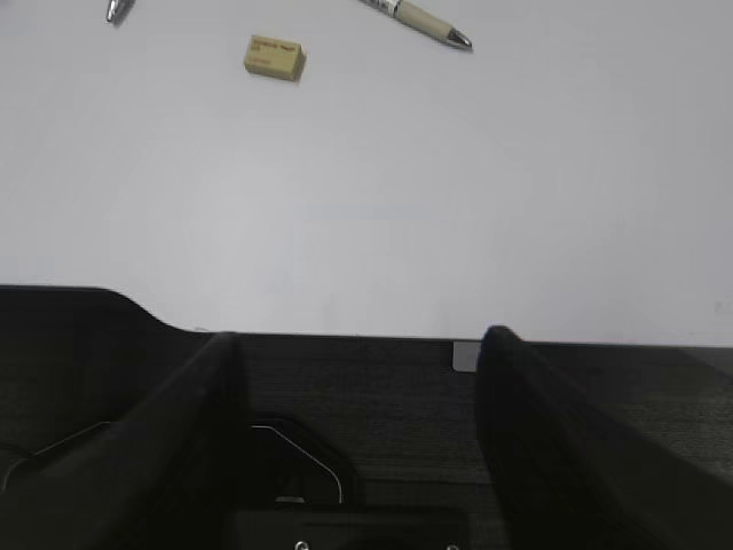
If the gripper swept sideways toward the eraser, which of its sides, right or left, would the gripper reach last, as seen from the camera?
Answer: Left.
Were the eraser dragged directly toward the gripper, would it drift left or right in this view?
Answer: Right.
